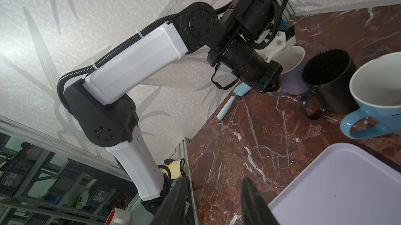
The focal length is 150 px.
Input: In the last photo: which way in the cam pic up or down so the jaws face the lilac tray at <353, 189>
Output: down
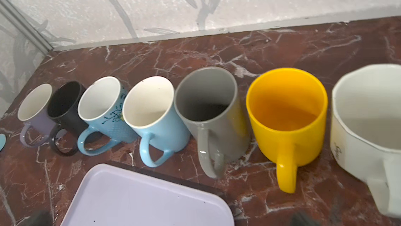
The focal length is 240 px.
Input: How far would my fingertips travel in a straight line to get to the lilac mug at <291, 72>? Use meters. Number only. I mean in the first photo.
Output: 0.335
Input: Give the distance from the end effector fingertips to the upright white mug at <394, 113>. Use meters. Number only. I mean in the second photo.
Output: 0.280
